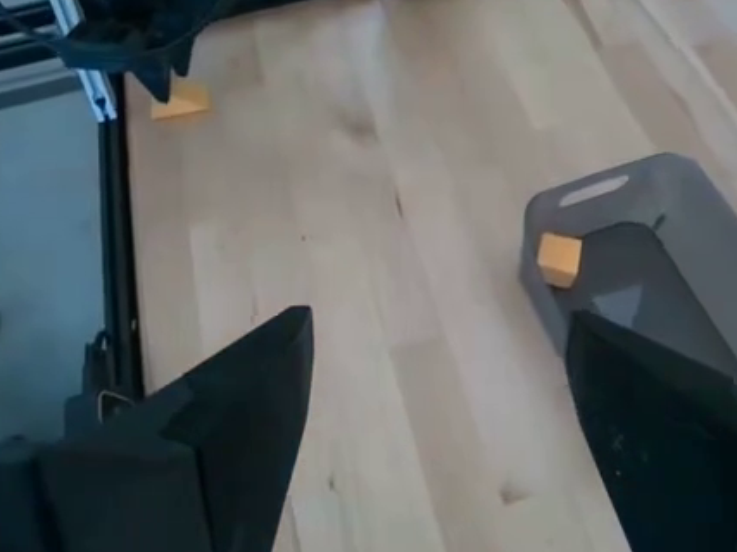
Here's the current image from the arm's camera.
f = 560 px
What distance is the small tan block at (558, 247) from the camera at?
roughly 43.1 cm
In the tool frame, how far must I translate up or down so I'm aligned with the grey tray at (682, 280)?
12.1 cm down
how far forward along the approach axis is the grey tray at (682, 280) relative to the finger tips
roughly 31.6 cm
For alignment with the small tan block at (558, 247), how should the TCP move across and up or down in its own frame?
12.1 cm to the right, 9.1 cm down
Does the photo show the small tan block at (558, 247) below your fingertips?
no
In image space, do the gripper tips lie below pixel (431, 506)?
no
